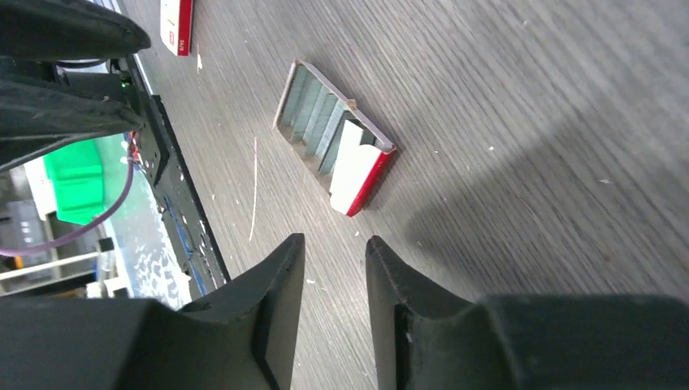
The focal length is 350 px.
So how far is the spot at <18, 200> from the spot at <277, 276>? Use mm. Just the number.
Answer: 4263
Please report the distance between the lens and the spot at <293, 63>. Use mm. Just the number.
Answer: 173
What's the length of the vector from the spot at <660, 190> to the spot at <54, 71>? Use mm. Just the number.
Answer: 463
